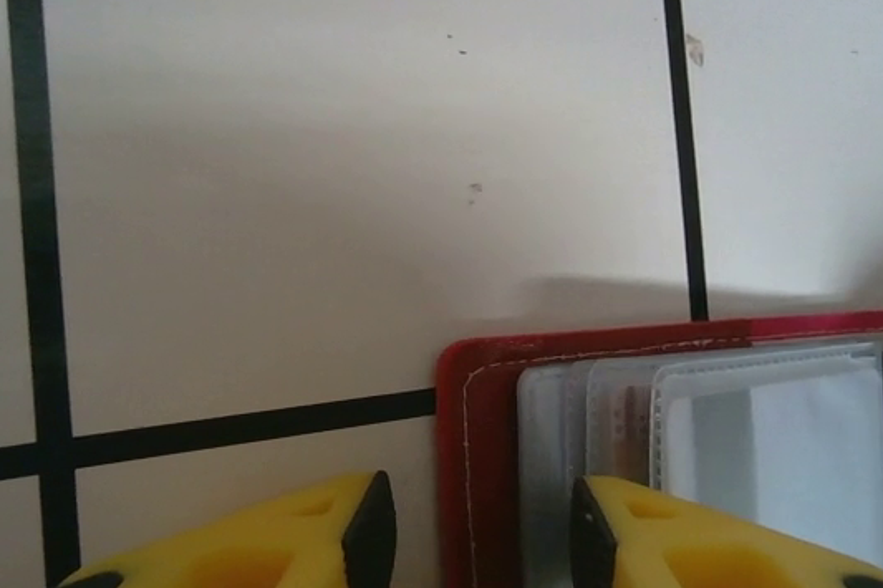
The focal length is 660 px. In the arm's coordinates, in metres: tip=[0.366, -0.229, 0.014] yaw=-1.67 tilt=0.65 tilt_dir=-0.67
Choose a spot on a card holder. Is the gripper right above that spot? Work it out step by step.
Card holder: pixel (477, 414)
Spot straight below the gripper: (474, 501)
Error right in the image ≈ 0.001 m
Error up in the image ≈ 0.012 m
Image right, in the arm's axes = (cos(yaw), sin(yaw)) = (cos(-1.67), sin(-1.67)) = (-0.099, -0.995)
Image up, in the arm's axes = (-sin(yaw), cos(yaw)) = (0.995, -0.099)
Move = error right × image right + error up × image up = 0.001 × (-0.099, -0.995) + 0.012 × (0.995, -0.099) = (0.012, -0.002) m
Goal = tip + move = (0.366, -0.229) + (0.012, -0.002) = (0.378, -0.231) m
Length of the move = √(0.012² + (-0.002)²) = 0.012 m
Lined up (within 0.02 m)? 0.012 < 0.02, so yes
